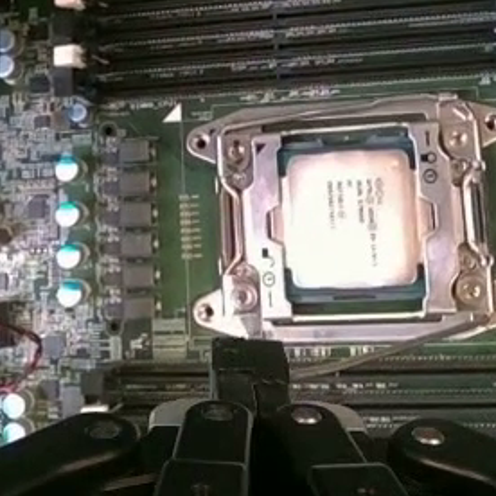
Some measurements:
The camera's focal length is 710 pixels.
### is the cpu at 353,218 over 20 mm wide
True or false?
True.

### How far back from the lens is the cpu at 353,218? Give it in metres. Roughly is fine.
Roughly 0.22 m.

